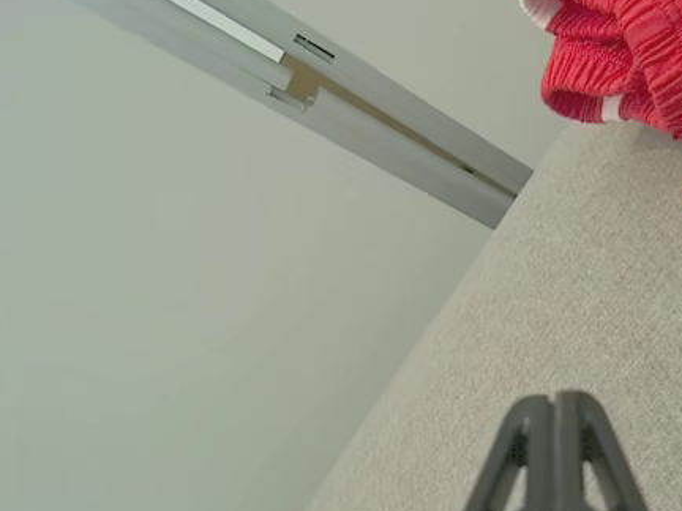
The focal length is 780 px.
Which of the spot at pixel (404, 305) or the spot at pixel (526, 54) is the shorter distance from the camera? Use a full sentence.
=> Comparing the spot at pixel (404, 305) with the spot at pixel (526, 54), the nearer to the camera is the spot at pixel (526, 54).
How much distance separates the camera from the spot at pixel (196, 439)? Use a full sentence.
=> The z-distance from the camera to the spot at pixel (196, 439) is 36.1 inches.
Of the spot at pixel (190, 24) and the spot at pixel (554, 194), which one is farther from the camera? Use a full sentence.
=> As for the spot at pixel (554, 194) and the spot at pixel (190, 24), the farther away is the spot at pixel (190, 24).
How far is the spot at pixel (57, 190) from where the picture was taken? Use a full sentence.
=> The spot at pixel (57, 190) lies at roughly 31.2 inches from the camera.
